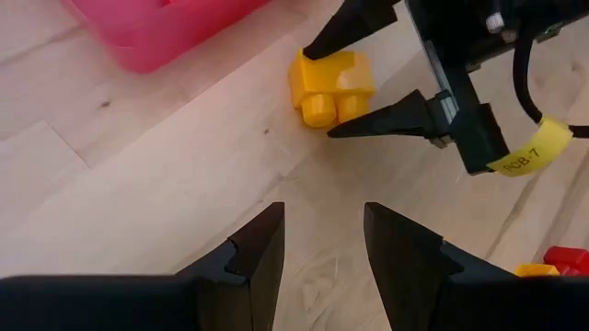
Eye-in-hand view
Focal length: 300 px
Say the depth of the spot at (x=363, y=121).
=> 21.6 cm
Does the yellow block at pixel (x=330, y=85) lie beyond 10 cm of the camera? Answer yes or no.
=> Yes
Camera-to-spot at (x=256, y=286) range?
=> 6.8 cm
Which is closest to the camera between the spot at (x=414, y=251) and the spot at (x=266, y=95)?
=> The spot at (x=414, y=251)
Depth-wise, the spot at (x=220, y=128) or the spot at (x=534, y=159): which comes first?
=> The spot at (x=534, y=159)
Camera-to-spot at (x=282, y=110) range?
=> 25.8 cm
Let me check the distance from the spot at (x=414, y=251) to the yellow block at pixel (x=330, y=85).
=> 19.5 cm
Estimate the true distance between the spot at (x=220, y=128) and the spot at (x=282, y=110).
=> 5.5 cm
